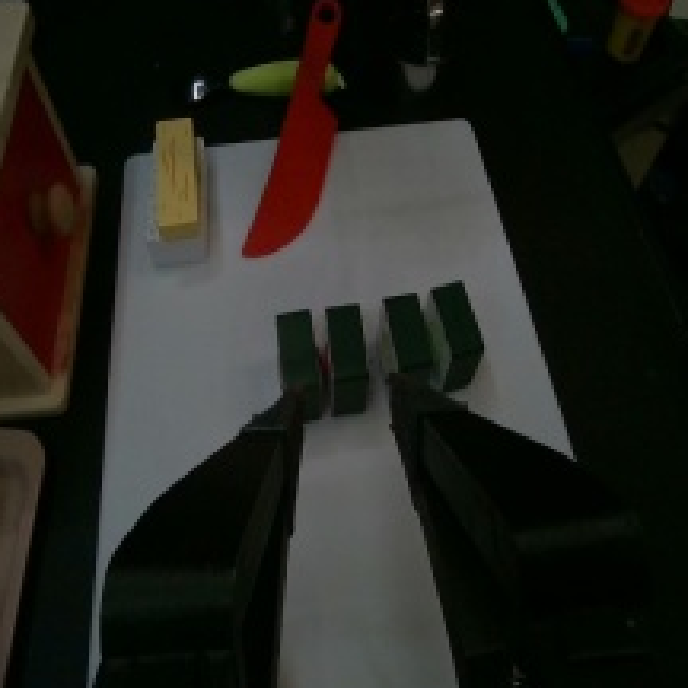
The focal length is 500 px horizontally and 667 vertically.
Prompt: checking depth order, point (x=339, y=680) or the white mat at pixel (x=488, y=259) nearer the camera?
Response: point (x=339, y=680)

Prompt: Please tell me the depth of the red knife at pixel (x=294, y=148) as seen from the camera. (in metres)
Response: approximately 0.366 metres

Prompt: Which is farther out, point (x=259, y=11) or point (x=367, y=141)?
Response: point (x=259, y=11)

Prompt: Of point (x=100, y=116) and point (x=603, y=351), which sits deeper in the scene?
Response: point (x=100, y=116)

Prompt: Work out how far point (x=641, y=415) is from the camera's viewpoint. (in metres)
Response: approximately 0.301 metres

Prompt: Distance from point (x=367, y=141) to the white mat at pixel (x=488, y=259) (metres)?
Response: approximately 0.114 metres

Prompt: How far is point (x=396, y=87) away from point (x=259, y=11) (metres)?
Response: approximately 0.140 metres

